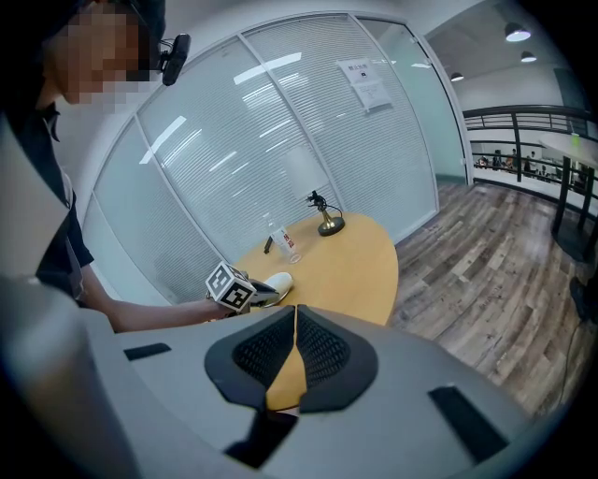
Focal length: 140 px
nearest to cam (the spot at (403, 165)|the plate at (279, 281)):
The plate at (279, 281)
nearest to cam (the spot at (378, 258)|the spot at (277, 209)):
The spot at (378, 258)
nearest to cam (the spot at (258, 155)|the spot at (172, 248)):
The spot at (258, 155)
